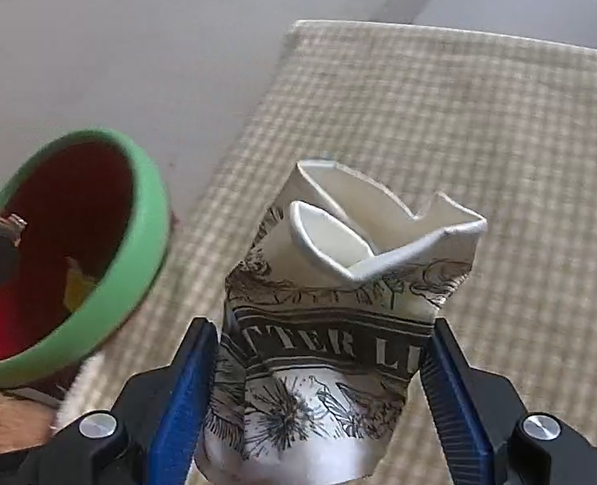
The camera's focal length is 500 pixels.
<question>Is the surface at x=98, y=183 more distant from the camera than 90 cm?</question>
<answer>no</answer>
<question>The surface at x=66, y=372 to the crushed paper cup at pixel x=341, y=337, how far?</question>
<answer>~27.5 cm</answer>
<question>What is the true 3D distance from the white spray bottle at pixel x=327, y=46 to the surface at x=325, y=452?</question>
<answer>not in this picture</answer>
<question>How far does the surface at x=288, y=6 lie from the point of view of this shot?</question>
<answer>~77.5 cm</answer>
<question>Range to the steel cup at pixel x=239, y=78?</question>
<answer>can't see any steel cup</answer>
